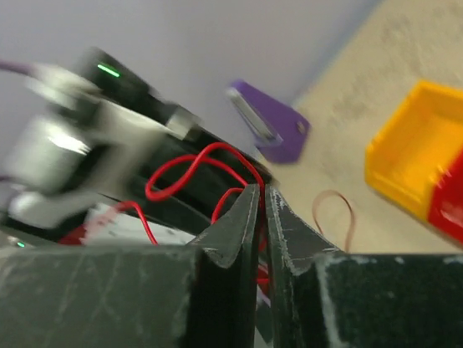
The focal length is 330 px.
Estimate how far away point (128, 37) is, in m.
0.630
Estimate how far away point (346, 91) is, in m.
0.723
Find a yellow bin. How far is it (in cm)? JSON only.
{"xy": [437, 120], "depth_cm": 54.3}
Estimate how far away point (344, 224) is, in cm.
56.6
